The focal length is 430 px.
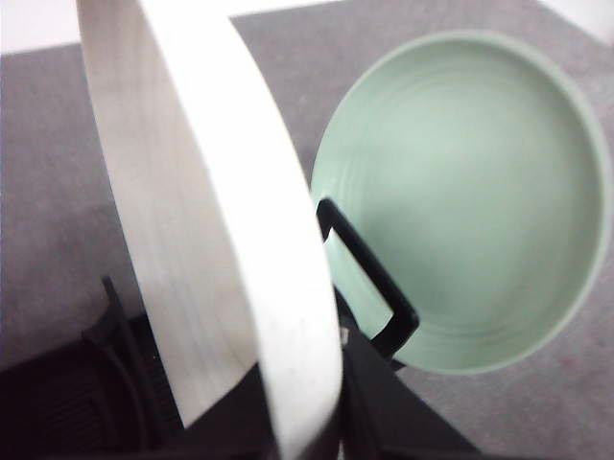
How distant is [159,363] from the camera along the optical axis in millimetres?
267

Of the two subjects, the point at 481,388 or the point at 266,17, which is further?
the point at 266,17

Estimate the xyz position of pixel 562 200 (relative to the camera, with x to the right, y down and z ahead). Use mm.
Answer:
(128, -15, 232)

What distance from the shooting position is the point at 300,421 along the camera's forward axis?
7.4 centimetres

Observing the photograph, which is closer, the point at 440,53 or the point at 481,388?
the point at 440,53

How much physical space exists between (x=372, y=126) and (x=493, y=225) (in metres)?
0.11

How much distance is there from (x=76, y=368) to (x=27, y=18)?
0.38m

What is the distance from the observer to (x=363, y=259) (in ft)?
0.93

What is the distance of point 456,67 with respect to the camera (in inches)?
10.29

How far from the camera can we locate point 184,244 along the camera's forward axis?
0.20m

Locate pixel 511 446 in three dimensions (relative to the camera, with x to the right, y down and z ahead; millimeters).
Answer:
(130, 147, 296)

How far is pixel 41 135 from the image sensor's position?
0.40m

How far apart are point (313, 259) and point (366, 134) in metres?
0.25

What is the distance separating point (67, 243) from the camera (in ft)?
1.10

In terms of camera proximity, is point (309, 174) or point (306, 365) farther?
point (309, 174)

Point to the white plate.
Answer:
(220, 239)

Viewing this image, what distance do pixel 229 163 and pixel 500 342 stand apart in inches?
9.11

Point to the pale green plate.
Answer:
(470, 200)

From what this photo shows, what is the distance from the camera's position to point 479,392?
1.040 feet
